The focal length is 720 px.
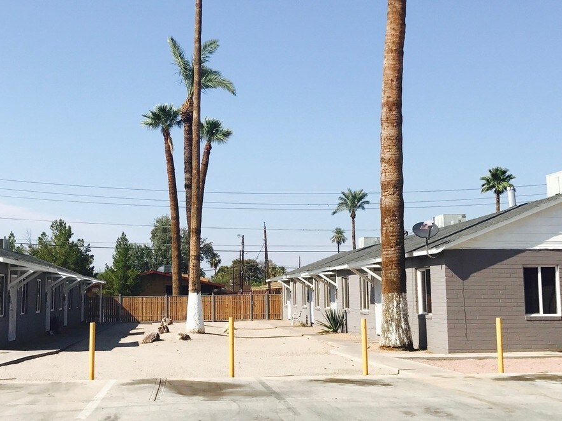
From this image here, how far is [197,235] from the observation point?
28.8 metres

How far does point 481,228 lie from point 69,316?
2399cm

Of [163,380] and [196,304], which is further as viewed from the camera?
[196,304]

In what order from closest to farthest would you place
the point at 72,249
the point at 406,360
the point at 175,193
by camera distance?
the point at 406,360
the point at 175,193
the point at 72,249

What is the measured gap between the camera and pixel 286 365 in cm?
1647

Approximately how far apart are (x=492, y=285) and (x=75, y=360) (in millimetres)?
10822

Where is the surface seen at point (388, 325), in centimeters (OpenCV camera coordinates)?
(280, 301, 1919)

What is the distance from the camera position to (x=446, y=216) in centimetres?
2984

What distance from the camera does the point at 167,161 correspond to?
37.9m

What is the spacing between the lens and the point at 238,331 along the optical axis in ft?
99.9

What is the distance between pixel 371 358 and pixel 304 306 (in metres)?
21.6

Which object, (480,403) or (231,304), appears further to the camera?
(231,304)

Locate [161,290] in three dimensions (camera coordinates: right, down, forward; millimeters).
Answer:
(-9038, 6016, 54030)

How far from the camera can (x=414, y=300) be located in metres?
21.2

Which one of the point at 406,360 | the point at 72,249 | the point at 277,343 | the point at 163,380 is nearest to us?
the point at 163,380

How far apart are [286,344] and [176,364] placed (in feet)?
20.7

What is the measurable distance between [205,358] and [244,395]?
8.22 m

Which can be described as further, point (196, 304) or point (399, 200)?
point (196, 304)

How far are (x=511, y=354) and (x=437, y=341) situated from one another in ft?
6.08

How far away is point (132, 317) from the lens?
41428mm

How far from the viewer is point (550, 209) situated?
65.1 ft

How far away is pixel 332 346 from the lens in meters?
21.3

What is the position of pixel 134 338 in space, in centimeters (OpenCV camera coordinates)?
(-551, 482, 2685)
